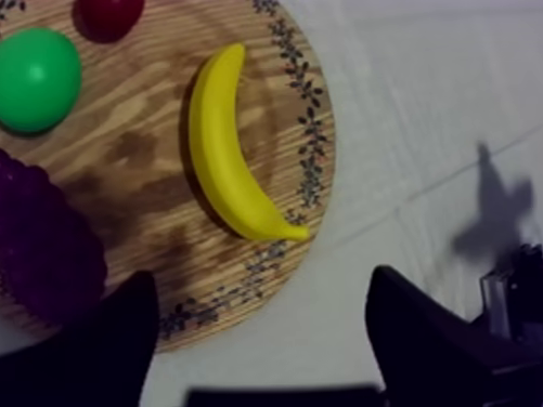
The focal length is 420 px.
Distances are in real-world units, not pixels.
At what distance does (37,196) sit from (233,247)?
6.03 inches

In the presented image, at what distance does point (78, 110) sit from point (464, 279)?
406mm

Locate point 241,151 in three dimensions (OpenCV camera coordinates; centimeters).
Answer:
(-2.4, -4.1, 32.8)

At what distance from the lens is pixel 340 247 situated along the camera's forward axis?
1.179ft

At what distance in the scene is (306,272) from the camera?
1.133 feet

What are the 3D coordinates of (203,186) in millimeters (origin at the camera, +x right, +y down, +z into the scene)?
(-48, -12, 295)

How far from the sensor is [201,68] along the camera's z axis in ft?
1.06

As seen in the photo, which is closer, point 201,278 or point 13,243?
point 13,243

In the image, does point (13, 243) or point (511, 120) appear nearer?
point (13, 243)

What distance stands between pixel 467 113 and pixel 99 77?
0.39 meters

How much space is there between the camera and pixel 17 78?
21.5 centimetres

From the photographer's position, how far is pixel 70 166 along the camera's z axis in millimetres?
279

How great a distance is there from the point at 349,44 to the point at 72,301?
331 mm

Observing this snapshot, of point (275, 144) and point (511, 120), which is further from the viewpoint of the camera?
point (511, 120)

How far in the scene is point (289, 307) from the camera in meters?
0.34

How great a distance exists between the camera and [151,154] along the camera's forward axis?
30.5 centimetres

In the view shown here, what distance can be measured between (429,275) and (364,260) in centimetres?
8.4

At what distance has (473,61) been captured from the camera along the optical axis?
45.7 cm

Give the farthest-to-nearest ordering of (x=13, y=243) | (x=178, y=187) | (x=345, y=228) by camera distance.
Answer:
(x=345, y=228) → (x=178, y=187) → (x=13, y=243)

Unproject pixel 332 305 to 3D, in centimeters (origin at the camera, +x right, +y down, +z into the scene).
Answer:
(5.2, 8.8, 35.2)

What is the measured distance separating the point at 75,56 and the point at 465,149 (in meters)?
0.40

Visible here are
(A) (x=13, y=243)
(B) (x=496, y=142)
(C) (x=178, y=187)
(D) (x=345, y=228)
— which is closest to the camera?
(A) (x=13, y=243)

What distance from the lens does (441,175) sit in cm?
41.2
